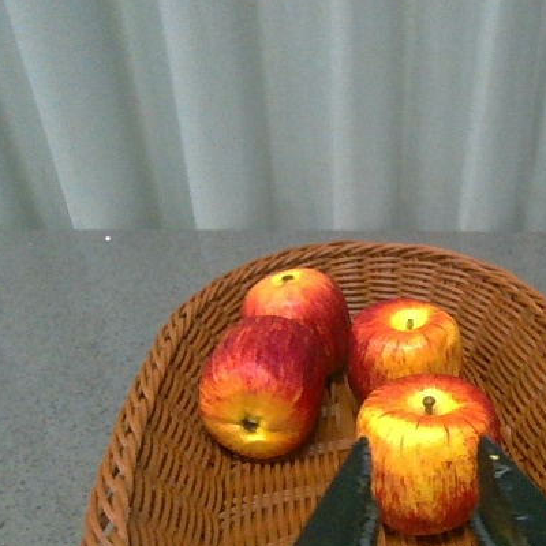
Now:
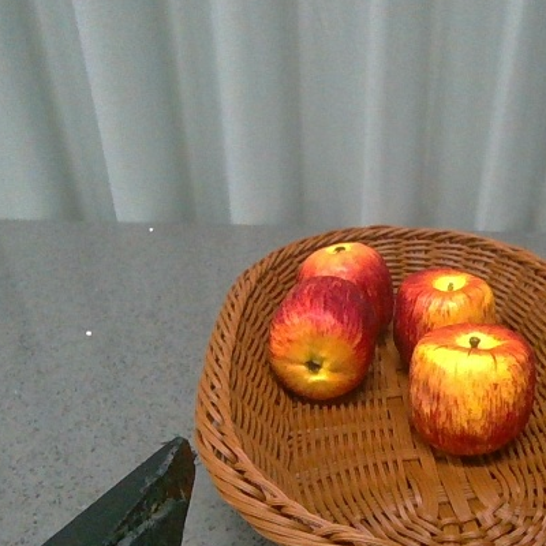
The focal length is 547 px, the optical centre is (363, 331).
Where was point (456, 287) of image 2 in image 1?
[416, 324]
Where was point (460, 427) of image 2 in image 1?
[409, 510]
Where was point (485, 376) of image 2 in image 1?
[436, 453]
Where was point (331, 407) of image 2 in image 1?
[274, 466]
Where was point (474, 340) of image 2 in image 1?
[428, 401]
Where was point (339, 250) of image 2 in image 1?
[286, 280]
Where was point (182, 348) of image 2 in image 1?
[121, 387]
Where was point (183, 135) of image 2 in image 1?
[139, 135]
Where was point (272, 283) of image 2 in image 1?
[214, 315]
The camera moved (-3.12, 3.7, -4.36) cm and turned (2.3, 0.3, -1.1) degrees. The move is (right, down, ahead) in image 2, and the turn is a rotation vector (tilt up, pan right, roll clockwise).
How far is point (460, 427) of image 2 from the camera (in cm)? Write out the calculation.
In image 1: (409, 510)
Lens distortion: small
Corrected for the turn = (409, 510) rotated by (-2.3, -0.3, 1.1) degrees = (403, 535)
Parallax in y = 535 - 427 = 108 px
Pixels from centre = 535 - 331 = 204 px
Depth = (focal length * move down - pixels from centre * move ahead) / parallax = (547 * 3.7 - 204 * (-4.36)) / 108 = (2023.9 - (-889.44)) / 108 = 2913.34 / 108 = 27.0 cm
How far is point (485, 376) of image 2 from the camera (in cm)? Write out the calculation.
In image 1: (436, 453)
Lens distortion: small
Corrected for the turn = (436, 453) rotated by (-2.3, -0.3, 1.1) degrees = (431, 478)
Parallax in y = 478 - 376 = 102 px
Pixels from centre = 478 - 331 = 147 px
Depth = (focal length * move down - pixels from centre * move ahead) / parallax = (547 * 3.7 - 147 * (-4.36)) / 102 = (2023.9 - (-640.92)) / 102 = 2664.82 / 102 = 26.1 cm
